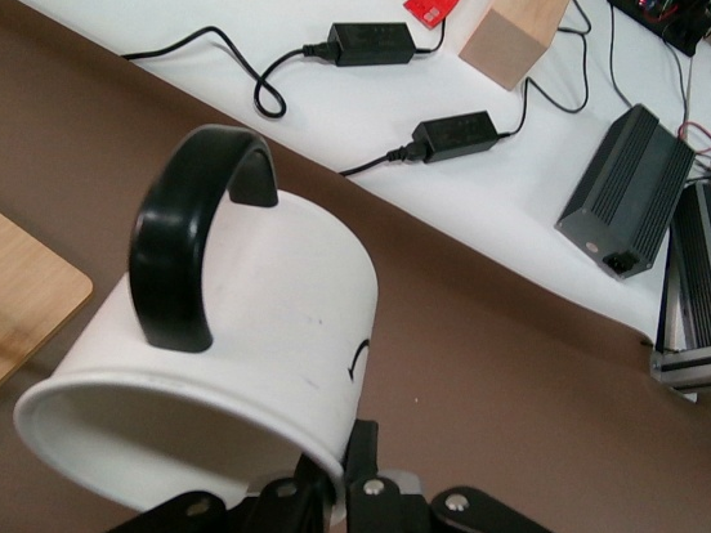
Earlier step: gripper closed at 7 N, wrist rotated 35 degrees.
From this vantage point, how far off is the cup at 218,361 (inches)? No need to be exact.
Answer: About 5 inches
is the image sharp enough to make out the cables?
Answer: Yes, it's a little soft and grainy but the cables are easy to make out.
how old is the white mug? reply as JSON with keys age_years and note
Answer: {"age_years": null, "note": "can't tell age from a photo"}
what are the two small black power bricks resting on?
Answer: the white surface
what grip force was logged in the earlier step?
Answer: 7 N
